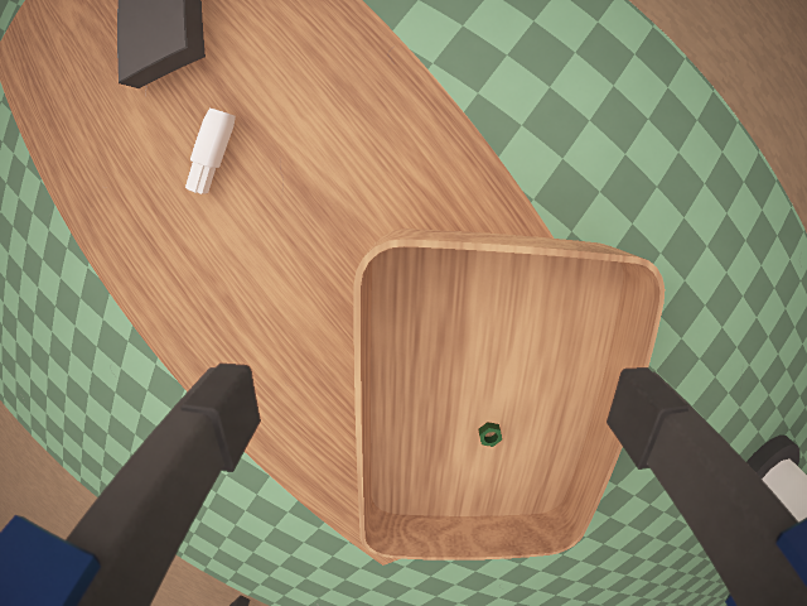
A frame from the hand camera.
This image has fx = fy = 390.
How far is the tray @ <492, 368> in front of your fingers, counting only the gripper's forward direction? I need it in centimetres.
9.8
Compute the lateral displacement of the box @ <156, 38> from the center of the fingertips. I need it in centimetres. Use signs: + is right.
-14.3
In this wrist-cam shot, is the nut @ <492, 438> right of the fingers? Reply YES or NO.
YES
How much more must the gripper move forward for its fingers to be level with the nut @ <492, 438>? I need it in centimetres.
9.3
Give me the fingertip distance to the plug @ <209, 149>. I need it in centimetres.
16.4
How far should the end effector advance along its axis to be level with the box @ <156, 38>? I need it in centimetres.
9.1
